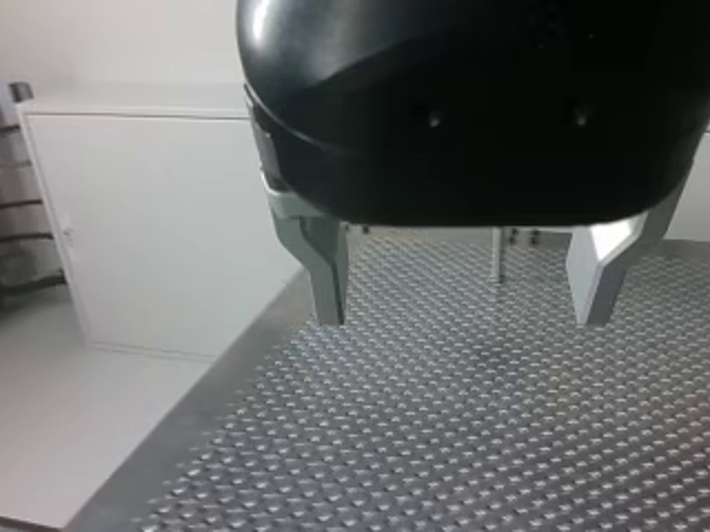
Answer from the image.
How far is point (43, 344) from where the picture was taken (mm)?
~2161 millimeters
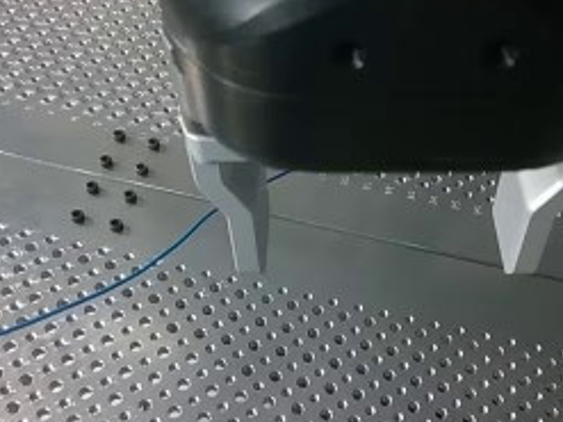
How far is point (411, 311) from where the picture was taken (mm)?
~525 millimeters
